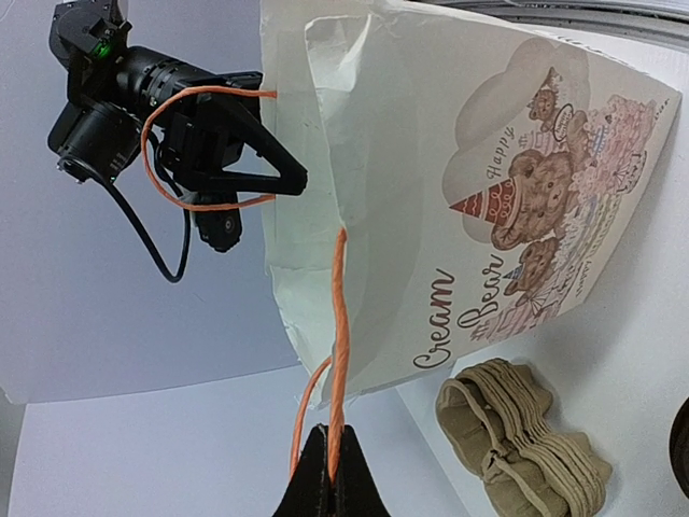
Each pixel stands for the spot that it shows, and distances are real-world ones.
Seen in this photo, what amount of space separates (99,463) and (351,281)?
0.78 m

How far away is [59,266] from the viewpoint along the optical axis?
0.55 meters

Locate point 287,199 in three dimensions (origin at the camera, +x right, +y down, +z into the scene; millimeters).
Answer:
(-32, -37, 251)

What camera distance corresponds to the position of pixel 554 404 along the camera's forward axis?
1.084 ft

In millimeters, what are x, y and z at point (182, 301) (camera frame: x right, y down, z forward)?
(-299, 95, 676)

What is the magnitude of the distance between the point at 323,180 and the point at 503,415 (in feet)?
0.89

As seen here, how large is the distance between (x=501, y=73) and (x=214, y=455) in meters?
0.77

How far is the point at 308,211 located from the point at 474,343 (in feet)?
0.47

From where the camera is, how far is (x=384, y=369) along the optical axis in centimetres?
18.5

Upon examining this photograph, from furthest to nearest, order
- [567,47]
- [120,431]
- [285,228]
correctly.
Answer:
[120,431]
[285,228]
[567,47]

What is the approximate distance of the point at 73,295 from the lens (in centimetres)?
58.3

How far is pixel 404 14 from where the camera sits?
0.10 meters

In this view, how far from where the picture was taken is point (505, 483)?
0.30m

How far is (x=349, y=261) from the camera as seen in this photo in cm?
13.6

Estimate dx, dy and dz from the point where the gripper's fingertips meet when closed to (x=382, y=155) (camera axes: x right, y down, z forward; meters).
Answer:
(0.016, -0.085, 0.026)

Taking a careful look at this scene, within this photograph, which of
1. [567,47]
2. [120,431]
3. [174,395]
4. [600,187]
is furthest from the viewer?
[174,395]

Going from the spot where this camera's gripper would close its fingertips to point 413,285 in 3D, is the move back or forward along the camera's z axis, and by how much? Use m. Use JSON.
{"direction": "forward", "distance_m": 0.065}

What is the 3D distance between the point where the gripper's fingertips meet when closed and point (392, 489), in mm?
641

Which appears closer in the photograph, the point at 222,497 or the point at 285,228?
the point at 285,228

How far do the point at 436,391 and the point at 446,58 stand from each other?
1.952 feet

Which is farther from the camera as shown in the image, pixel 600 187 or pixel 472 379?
pixel 472 379

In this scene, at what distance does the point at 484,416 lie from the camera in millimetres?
301

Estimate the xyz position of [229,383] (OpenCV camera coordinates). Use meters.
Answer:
(-0.246, 0.309, 0.801)

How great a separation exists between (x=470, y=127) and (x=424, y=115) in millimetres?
22

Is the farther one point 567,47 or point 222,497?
point 222,497

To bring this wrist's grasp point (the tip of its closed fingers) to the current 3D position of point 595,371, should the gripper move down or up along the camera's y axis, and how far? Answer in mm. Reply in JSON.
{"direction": "down", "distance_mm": 61}

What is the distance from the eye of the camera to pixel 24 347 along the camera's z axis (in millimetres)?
583
